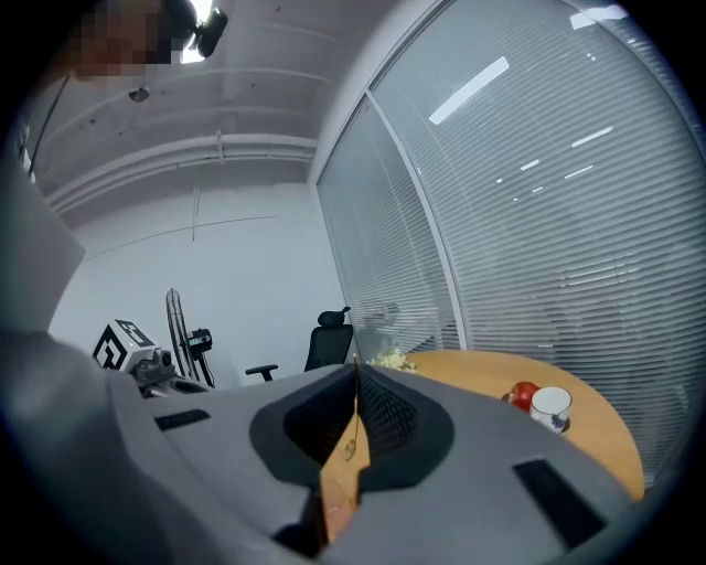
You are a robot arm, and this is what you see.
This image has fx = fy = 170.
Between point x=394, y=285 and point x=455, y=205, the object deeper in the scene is point x=394, y=285.
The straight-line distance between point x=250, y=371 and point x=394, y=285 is 1132 mm.
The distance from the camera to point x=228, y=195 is 1425 mm.
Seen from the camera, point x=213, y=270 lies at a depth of 1270 mm.
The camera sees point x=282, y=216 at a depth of 1618 mm.
